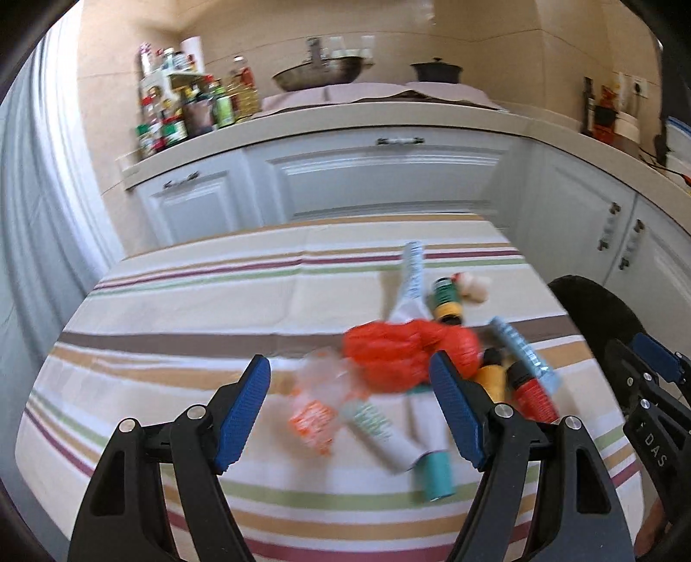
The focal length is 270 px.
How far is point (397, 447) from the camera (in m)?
0.142
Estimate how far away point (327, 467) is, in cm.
14.4
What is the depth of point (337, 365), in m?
0.179
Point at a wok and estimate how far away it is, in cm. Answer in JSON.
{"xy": [320, 76], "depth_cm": 60.1}
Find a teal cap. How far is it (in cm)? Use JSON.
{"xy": [437, 477], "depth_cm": 12.2}
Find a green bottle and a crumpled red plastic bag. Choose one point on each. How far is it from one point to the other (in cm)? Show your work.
Green bottle: at (447, 298), depth ≈ 22.6 cm
Crumpled red plastic bag: at (397, 355), depth ≈ 17.3 cm
Offset in the image plane ≈ 6.6 cm
Depth offset = 22.6 - 17.3 = 5.3 cm
Distance = √(offset in the image plane² + depth offset²) = √(6.6² + 5.3²) = 8.5 cm
